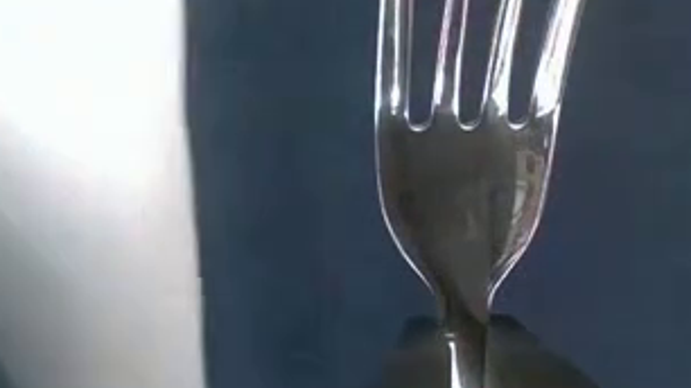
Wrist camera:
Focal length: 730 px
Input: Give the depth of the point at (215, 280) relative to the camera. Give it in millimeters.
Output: 133 millimeters
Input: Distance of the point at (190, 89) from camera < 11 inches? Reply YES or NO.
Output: YES
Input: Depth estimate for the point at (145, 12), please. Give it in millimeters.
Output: 125 millimeters
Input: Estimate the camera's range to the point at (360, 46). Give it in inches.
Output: 4.7 inches
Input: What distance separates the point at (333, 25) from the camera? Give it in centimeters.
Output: 11.9 centimeters
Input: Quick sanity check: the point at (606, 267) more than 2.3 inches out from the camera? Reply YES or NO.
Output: YES
